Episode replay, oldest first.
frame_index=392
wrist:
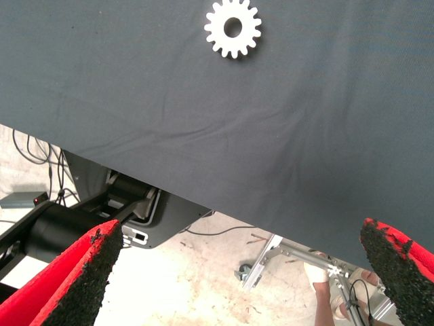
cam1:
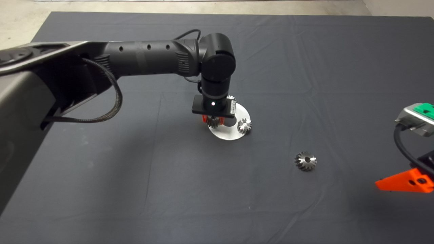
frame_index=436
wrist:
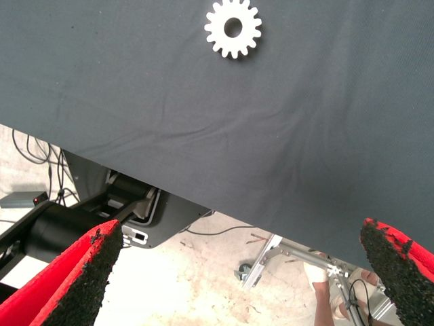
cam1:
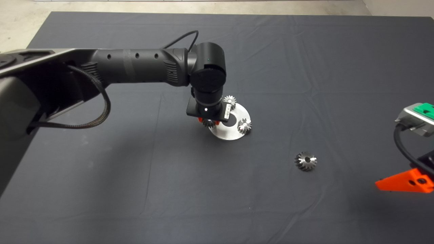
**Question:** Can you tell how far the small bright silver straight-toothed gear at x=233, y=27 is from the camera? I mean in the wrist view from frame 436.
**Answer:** 23.8 cm

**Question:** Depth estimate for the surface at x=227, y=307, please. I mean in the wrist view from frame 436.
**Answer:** 143.6 cm

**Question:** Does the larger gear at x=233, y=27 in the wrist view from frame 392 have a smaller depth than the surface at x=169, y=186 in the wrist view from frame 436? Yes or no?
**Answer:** Yes

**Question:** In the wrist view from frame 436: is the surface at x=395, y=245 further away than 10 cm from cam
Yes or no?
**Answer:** No

